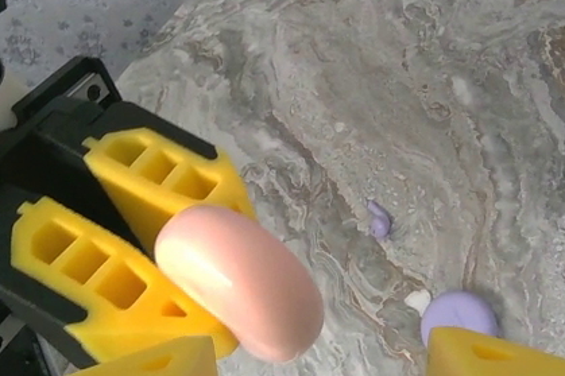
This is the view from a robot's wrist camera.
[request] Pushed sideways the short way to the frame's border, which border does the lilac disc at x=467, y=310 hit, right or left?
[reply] right
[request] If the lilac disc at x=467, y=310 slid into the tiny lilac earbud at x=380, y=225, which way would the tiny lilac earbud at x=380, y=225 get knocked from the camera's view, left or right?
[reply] left
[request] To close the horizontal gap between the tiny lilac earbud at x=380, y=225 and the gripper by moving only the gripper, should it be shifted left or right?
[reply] right
